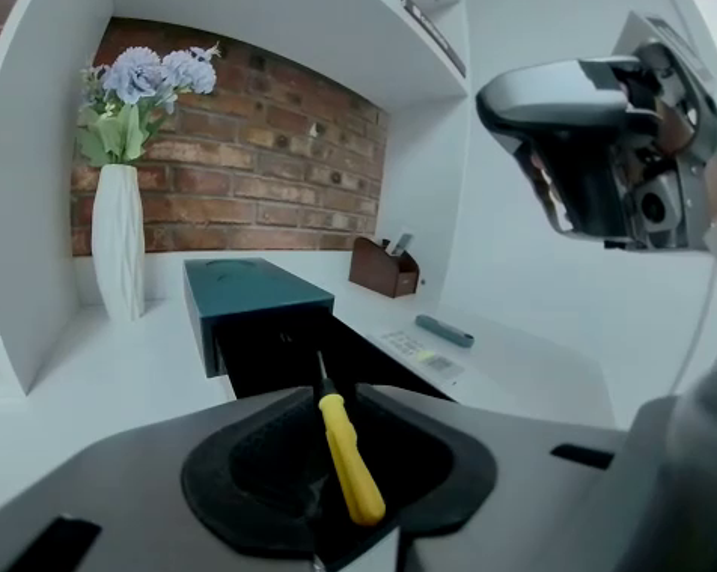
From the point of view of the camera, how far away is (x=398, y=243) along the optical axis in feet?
1.804

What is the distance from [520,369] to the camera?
284mm

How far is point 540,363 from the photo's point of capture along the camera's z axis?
305 mm

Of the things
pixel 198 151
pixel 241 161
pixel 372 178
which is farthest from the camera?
pixel 372 178

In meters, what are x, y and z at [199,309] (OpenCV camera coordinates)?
(-0.141, 0.022, 0.173)

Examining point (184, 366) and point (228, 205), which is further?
point (228, 205)

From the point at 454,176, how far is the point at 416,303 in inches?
12.29

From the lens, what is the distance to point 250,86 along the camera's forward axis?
0.359 metres

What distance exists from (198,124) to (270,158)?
0.175 metres

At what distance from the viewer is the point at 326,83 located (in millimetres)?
474

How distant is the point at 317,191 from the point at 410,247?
29.1 centimetres

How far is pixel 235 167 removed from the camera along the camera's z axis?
0.406 metres

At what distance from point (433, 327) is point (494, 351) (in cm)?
10.7

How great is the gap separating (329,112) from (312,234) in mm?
340

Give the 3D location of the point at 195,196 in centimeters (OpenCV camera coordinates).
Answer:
(-32.5, -18.1, 36.7)

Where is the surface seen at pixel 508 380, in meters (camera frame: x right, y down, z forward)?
(0.194, 0.121, 0.257)

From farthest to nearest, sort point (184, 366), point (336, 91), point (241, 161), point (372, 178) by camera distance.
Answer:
point (372, 178), point (336, 91), point (241, 161), point (184, 366)

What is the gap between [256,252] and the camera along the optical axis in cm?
43.6

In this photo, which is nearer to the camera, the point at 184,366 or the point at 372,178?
the point at 184,366

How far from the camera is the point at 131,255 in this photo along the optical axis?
0.208m

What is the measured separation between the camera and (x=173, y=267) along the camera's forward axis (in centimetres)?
31.6

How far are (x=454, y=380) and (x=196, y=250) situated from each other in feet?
1.660

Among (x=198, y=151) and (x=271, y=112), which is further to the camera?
(x=271, y=112)
